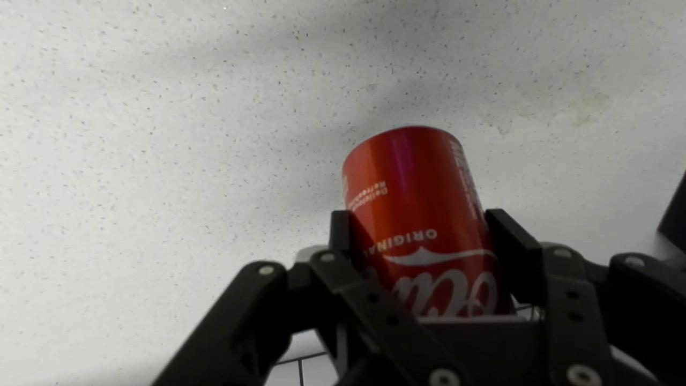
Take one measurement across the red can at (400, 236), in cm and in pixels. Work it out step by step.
True span ≈ 5.2 cm
Edge pixels: (355, 251), (482, 211)
Apparent span = sqrt((482 - 355)^2 + (251 - 211)^2) = 133 px
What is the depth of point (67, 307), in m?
0.438
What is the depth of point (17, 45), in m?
0.284
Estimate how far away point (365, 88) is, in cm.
35.1
